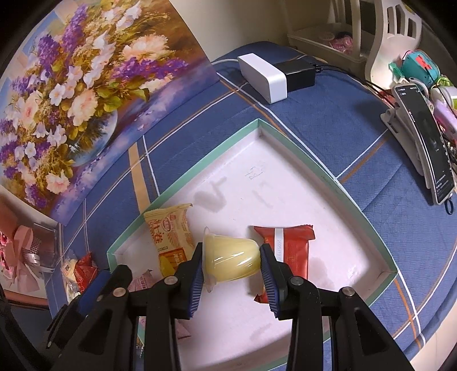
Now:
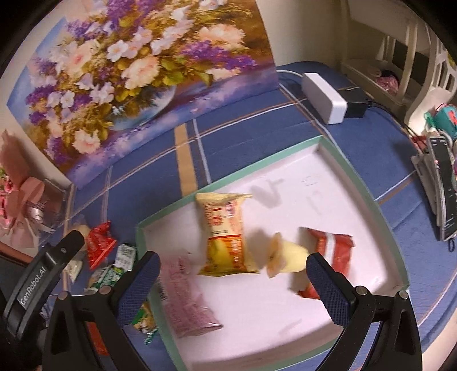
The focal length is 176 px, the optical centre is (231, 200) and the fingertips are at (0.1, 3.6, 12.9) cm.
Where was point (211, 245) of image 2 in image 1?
[160, 262]
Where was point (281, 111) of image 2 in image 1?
[222, 104]
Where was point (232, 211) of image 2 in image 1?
[169, 226]
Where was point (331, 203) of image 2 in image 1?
[282, 192]
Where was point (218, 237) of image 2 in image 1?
[162, 253]
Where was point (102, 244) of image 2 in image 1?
[87, 274]
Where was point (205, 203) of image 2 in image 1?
[149, 222]
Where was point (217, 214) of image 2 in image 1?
[157, 231]
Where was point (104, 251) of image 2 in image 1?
[90, 280]
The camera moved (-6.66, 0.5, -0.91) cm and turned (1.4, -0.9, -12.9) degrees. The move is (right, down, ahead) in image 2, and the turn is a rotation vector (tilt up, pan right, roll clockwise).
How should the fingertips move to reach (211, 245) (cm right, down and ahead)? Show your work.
Match in image 1: (160, 262)
Lens distortion: too large to triangulate
Estimated depth ~ 18.0 cm
Right of the camera = (x - centre x) * depth / focal length = (211 - 231) * 18.0 / 176 = -2.0 cm
Down from the camera = (y - centre y) * depth / focal length = (245 - 200) * 18.0 / 176 = 4.6 cm
Offset = (right, down, depth) - fingertips = (-2.0, 4.6, 18.0) - (0.1, 3.6, 12.9) = (-2.1, 1.0, 5.1) cm
Is that point where the fingertips would close? no
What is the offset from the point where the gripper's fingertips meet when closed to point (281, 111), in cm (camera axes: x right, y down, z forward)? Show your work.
Match in image 1: (222, 104)
Lens distortion: too large to triangulate
Estimated depth ~ 28.0 cm
Right of the camera ~ 9.1 cm
Down from the camera ~ -16.2 cm
Offset = (right, down, depth) - fingertips = (9.1, -16.2, 28.0) - (0.1, 3.6, 12.9) = (9.0, -19.8, 15.1) cm
Is that point where the fingertips would close? no
